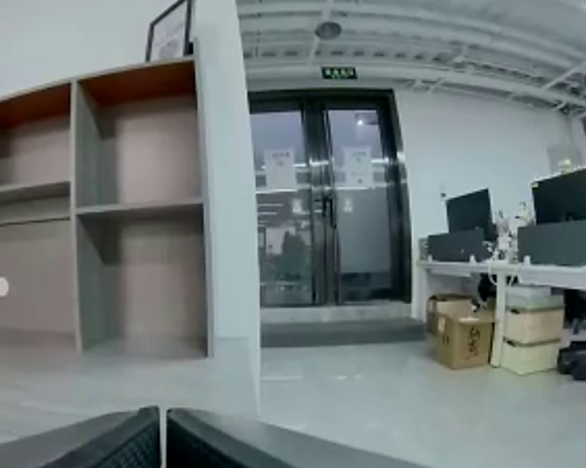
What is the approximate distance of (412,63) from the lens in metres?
4.369

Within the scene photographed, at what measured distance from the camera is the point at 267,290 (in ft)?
13.781

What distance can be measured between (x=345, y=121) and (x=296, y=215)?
1.539 metres

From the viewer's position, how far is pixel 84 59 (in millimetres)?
721

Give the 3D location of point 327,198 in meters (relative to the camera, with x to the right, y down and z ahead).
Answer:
(0.468, -0.474, 4.458)

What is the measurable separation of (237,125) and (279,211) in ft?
11.391

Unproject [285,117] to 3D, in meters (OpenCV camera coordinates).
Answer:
(-0.040, -1.594, 4.335)

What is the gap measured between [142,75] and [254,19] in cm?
292.5

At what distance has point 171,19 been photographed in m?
0.719

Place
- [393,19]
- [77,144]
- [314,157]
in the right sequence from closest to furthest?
[77,144] < [393,19] < [314,157]

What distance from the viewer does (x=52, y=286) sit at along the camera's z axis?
0.662m

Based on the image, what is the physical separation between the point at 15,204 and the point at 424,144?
5189mm

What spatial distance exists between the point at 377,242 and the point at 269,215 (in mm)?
1596

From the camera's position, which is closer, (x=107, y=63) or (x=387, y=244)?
(x=107, y=63)

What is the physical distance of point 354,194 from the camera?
4.579 metres

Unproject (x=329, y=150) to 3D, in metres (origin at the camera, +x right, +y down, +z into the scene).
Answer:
(0.527, -1.133, 4.491)

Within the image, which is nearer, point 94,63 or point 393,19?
point 94,63

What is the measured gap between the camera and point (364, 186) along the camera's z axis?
4.629 m

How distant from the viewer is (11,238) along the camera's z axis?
63.6cm

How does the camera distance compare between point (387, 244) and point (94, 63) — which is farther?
point (387, 244)

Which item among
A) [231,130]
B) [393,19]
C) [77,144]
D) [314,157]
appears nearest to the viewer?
[77,144]

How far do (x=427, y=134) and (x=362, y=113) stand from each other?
3.442 feet

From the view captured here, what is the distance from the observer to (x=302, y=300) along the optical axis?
14.226 ft
